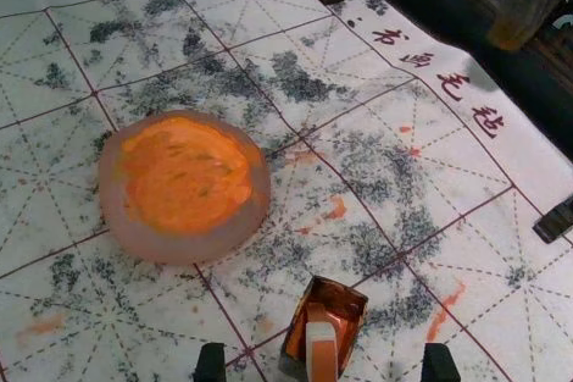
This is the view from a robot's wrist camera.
I'm curious how wide the orange ink at [187, 170] is. Use meters. Reply in plain English. The orange ink at [187, 170] is approximately 0.068m in width.
Give the depth of the orange ink at [187, 170] relative to the camera. Use meters. Reply in plain English. The z-distance from the camera to the orange ink at [187, 170] is 0.271m.
